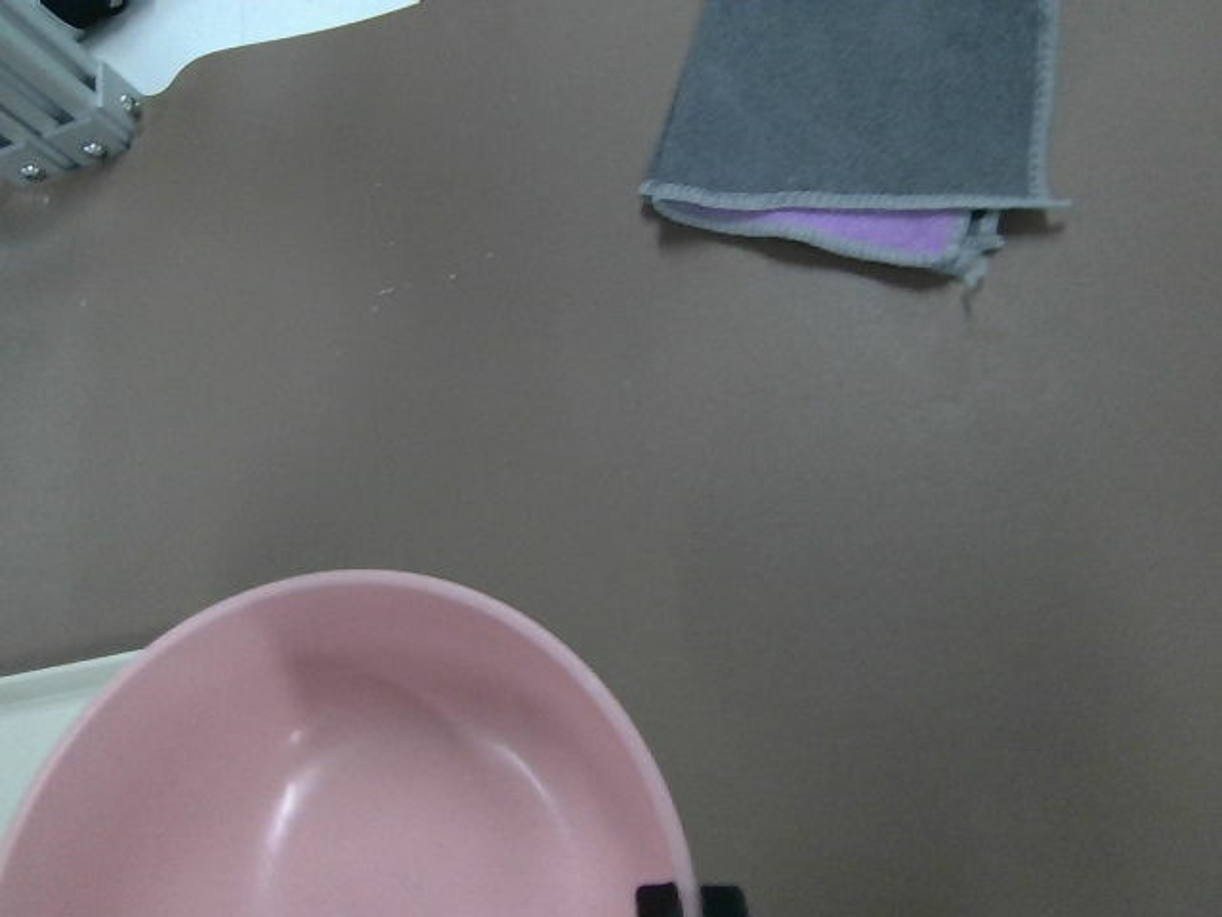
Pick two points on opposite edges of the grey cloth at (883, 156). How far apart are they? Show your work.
True size ≈ 13.1 cm
Endpoints: (653, 156), (1045, 156)
Size in pixels = 1045 - 653 = 392 px
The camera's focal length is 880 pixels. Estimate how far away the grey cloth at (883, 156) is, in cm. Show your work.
Depth = focal length · true size / size in pixels = 880 · 13.1 / 392 = 29.4 cm
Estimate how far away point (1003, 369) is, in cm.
27.9
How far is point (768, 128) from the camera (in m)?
0.31
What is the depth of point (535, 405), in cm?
31.6
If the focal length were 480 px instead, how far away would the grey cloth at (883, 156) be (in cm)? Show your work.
Depth = focal length · true size / size in pixels = 480 · 13.1 / 392 = 16.0 cm
